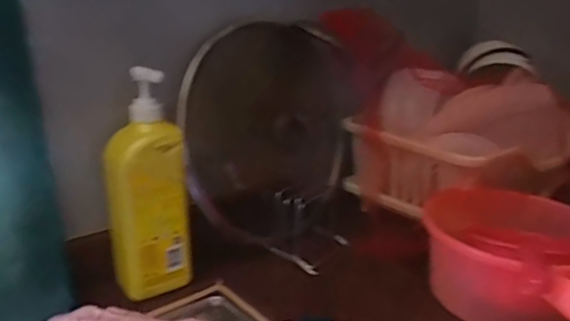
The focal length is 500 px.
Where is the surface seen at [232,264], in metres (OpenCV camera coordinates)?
(-0.077, 0.152, 0.738)

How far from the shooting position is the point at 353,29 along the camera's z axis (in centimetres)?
104.6

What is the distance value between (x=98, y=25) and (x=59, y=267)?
0.32 m

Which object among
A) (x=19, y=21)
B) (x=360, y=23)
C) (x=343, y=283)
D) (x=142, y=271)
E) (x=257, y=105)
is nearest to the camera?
(x=19, y=21)

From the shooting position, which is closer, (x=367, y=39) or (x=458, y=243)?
(x=458, y=243)

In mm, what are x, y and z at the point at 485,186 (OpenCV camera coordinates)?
(286, 37, 716)

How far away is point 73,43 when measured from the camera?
0.69m

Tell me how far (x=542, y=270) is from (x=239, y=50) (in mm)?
544

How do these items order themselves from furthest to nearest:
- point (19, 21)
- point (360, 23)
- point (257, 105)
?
1. point (360, 23)
2. point (257, 105)
3. point (19, 21)

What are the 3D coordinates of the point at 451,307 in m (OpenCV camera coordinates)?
(0.201, 0.177, 0.604)

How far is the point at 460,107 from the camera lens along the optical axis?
2.747 ft

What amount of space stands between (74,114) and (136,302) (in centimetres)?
29.0

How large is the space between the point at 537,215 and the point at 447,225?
11.2 cm

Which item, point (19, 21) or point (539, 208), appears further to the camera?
point (539, 208)

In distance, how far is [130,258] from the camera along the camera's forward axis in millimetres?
619

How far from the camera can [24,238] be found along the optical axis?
22.17 inches

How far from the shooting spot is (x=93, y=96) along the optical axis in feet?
2.38

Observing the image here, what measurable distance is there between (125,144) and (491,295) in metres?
0.45

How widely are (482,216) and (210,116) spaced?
1.643ft

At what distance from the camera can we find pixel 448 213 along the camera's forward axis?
2.238ft

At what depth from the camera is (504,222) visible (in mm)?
665

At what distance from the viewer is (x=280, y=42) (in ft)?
2.55

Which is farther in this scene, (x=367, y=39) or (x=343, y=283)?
(x=367, y=39)
